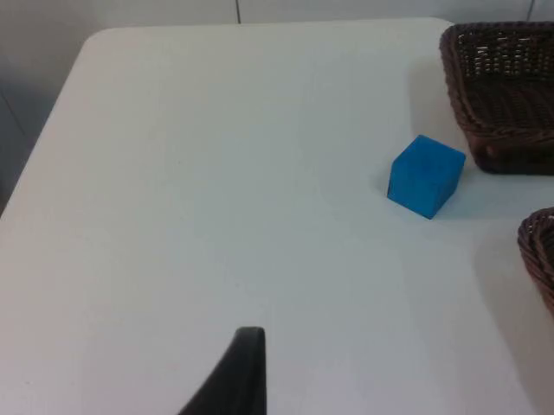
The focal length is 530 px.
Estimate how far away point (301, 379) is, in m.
0.412
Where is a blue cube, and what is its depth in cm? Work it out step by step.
Pixel: (424, 175)
Edge pixels: (407, 209), (440, 143)
Size in pixels = √((440 − 407)² + (209 − 143)²) = 74 px
Physical size ≈ 6.9 cm
Distance = focal length × physical size / size in pixels = 530 × 6.9 / 74 = 49.4 cm
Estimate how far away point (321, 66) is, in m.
0.679
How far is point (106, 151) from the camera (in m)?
0.593
